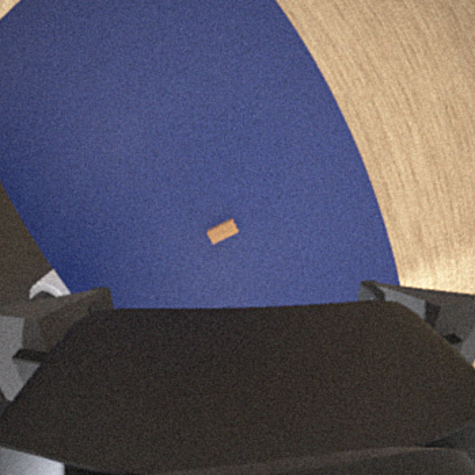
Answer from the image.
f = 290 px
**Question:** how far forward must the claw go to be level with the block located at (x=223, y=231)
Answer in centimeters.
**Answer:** 29.1 centimeters

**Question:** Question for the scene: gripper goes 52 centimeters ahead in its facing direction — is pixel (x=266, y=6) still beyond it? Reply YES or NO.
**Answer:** NO

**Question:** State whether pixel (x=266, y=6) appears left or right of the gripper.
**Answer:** right

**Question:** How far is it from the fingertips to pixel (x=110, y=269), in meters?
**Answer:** 0.375 meters

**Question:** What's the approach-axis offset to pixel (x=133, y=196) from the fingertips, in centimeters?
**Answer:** 30.2 centimeters

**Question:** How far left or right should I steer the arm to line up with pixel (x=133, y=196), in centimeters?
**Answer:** left 13.5 centimeters

